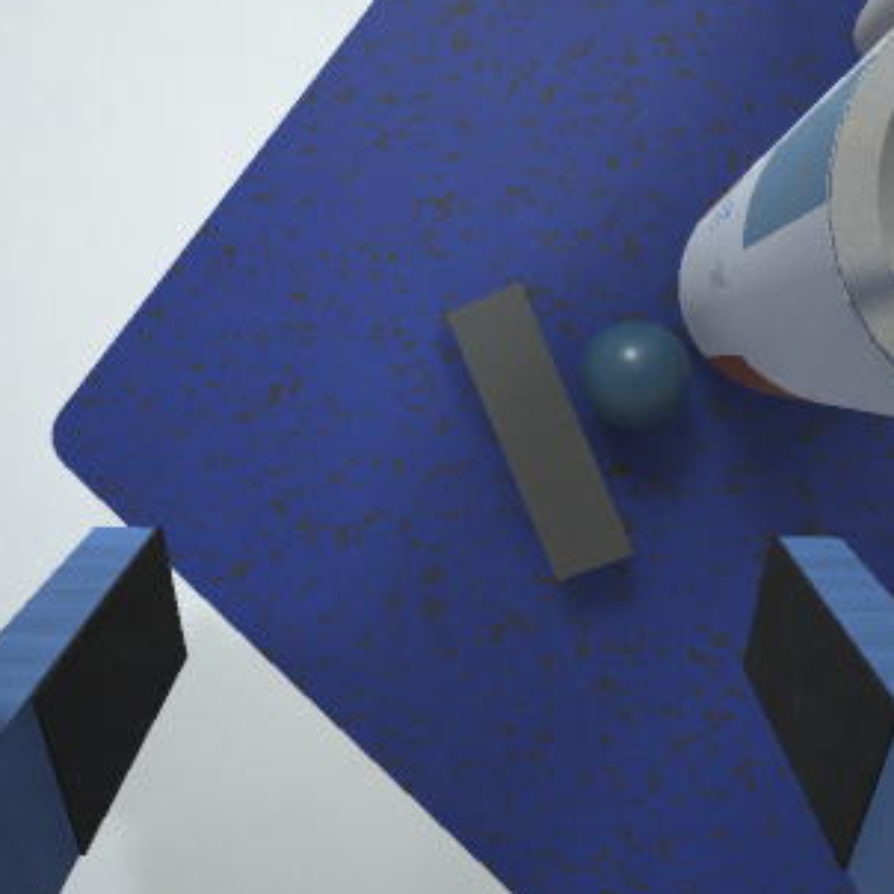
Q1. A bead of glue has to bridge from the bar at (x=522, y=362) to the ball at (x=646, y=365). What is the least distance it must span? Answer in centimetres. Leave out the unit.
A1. 0.4

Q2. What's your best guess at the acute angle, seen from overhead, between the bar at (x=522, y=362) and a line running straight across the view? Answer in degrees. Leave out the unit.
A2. 67

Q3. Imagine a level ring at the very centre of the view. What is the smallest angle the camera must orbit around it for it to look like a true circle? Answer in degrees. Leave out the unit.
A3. 12

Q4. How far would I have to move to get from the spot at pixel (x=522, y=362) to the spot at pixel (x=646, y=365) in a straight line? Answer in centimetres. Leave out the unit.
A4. 3.6

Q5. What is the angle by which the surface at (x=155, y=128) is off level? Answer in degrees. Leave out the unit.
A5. 0

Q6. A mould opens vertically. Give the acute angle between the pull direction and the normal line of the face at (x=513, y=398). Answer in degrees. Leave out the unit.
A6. 0

